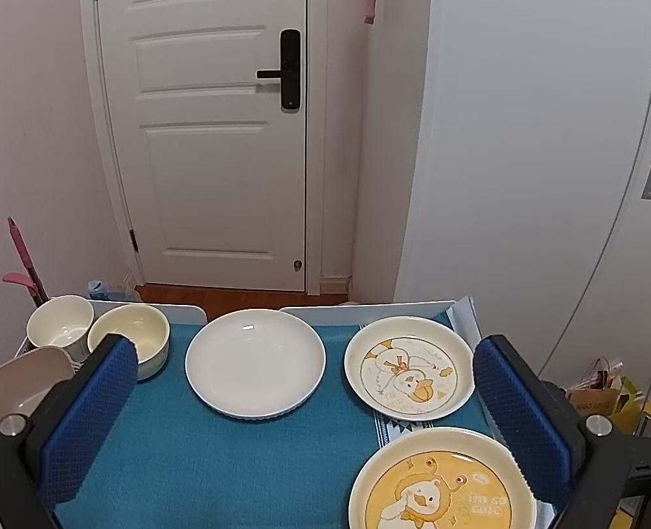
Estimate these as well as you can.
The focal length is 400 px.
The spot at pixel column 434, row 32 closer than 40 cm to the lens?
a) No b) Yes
a
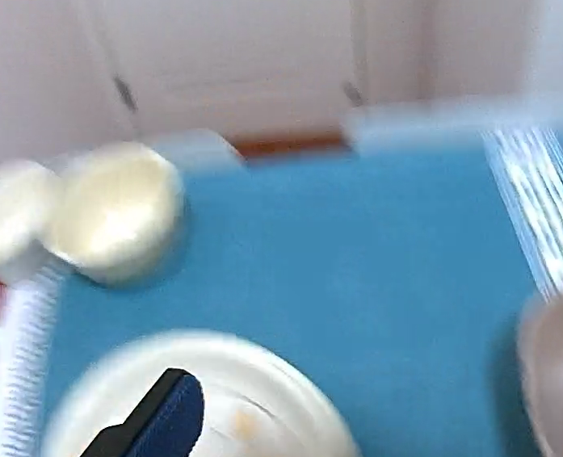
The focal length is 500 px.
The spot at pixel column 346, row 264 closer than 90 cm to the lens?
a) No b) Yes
b
